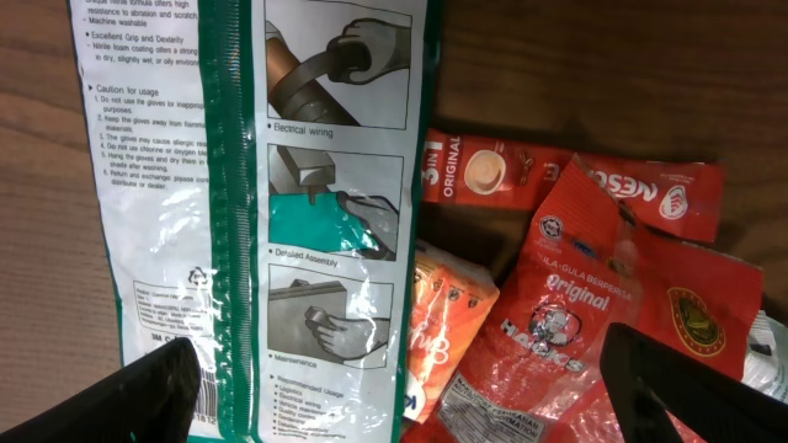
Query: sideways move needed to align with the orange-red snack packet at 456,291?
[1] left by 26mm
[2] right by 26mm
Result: [2]
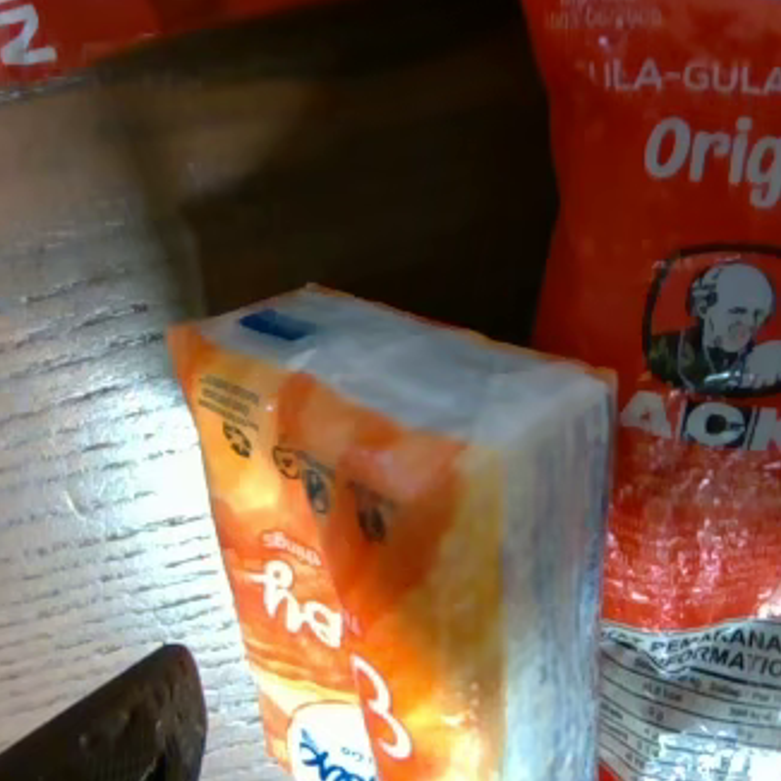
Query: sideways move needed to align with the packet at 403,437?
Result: left by 8mm
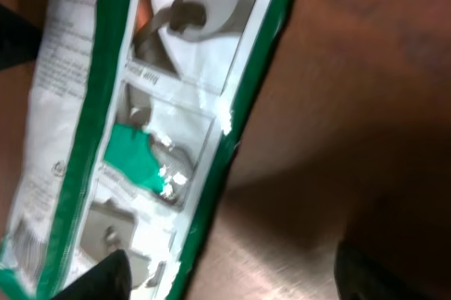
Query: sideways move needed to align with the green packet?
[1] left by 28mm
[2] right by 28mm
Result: [1]
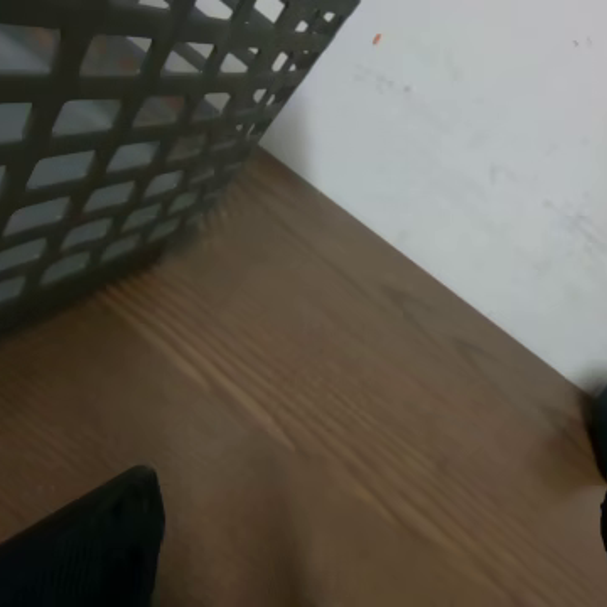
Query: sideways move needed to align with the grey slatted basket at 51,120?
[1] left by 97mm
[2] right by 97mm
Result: [1]
